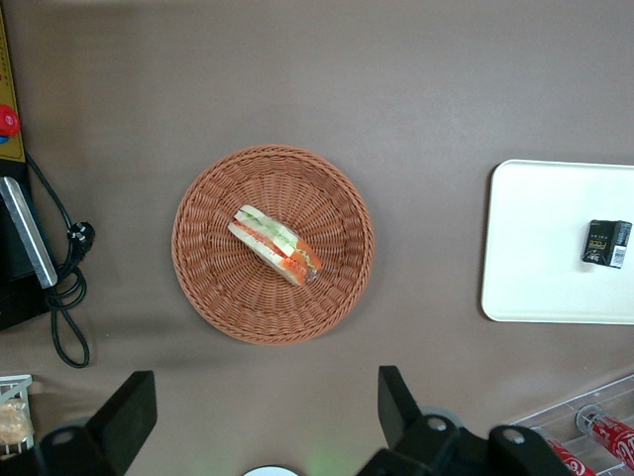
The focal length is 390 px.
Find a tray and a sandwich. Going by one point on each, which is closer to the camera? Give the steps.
Tray: pixel (535, 249), depth: about 63.4 cm
Sandwich: pixel (275, 243), depth: about 50.1 cm
Comparison: 50.1 < 63.4
Closer to the camera: sandwich
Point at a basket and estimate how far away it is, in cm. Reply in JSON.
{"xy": [272, 312], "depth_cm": 60.7}
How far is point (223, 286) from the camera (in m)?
0.602
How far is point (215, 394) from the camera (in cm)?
63.4
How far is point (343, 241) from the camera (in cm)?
60.2
